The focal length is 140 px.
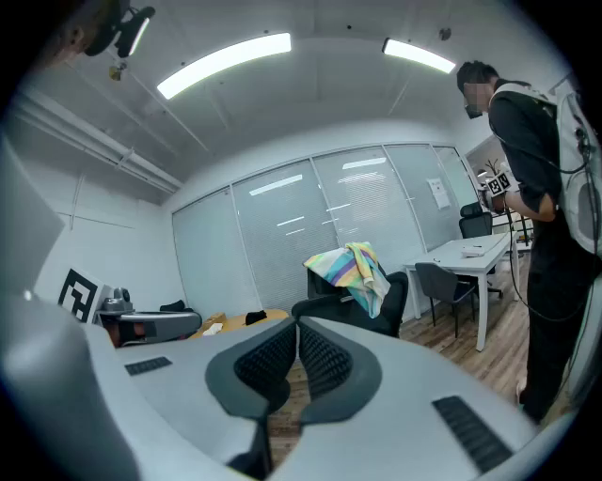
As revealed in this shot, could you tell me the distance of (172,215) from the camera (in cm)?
161.7

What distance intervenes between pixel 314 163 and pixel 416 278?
72.87 inches

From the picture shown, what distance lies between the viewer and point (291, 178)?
1.599 meters

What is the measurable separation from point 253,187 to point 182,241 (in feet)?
3.937

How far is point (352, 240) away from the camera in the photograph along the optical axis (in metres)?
1.521

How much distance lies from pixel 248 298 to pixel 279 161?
5.561ft

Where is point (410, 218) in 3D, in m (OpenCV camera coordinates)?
(1.370, -0.335, 1.515)

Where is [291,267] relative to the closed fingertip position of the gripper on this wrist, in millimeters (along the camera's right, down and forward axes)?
(-101, 187, 1414)

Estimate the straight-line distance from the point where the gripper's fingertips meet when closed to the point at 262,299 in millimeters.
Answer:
1558

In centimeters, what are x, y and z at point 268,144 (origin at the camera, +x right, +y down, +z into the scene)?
(-43.5, -135.1, 164.7)

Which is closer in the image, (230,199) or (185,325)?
(185,325)

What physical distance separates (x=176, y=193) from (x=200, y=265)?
1195mm

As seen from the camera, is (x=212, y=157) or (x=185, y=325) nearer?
(x=185, y=325)

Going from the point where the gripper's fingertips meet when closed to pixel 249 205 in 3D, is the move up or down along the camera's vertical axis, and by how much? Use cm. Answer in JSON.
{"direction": "up", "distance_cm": 52.2}

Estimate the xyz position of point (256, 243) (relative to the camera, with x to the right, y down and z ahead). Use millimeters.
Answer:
(-500, -15, 1551)

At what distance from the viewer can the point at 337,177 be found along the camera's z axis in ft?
5.197

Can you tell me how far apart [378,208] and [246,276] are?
1718 mm

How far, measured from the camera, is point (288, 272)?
4.977 ft

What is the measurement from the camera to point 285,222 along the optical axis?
1559mm

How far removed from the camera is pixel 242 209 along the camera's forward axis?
1587mm

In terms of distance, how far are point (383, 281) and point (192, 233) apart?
6.781 ft

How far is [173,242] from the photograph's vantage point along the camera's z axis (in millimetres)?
1563

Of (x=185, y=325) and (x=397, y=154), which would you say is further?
(x=397, y=154)

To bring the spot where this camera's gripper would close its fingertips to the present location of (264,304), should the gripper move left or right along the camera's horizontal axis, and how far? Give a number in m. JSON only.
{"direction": "left", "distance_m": 0.398}

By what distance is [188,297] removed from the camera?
1530 mm
